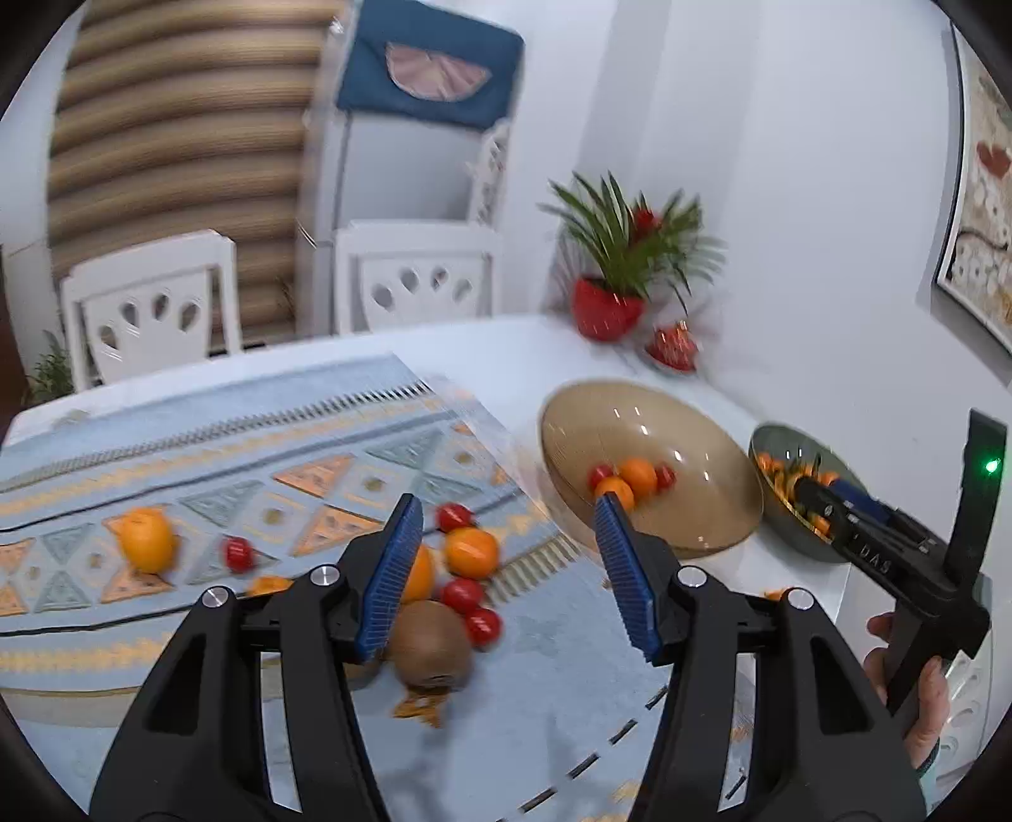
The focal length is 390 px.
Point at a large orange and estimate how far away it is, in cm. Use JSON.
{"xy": [472, 549], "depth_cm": 27.9}
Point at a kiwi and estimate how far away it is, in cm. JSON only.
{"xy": [430, 652], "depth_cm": 19.4}
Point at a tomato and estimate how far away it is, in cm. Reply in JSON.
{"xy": [462, 595], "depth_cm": 25.2}
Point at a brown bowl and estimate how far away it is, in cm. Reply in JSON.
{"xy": [592, 423], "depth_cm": 47.0}
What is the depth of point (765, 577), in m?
0.345
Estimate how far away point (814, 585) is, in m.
0.337
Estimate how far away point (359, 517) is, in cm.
30.9
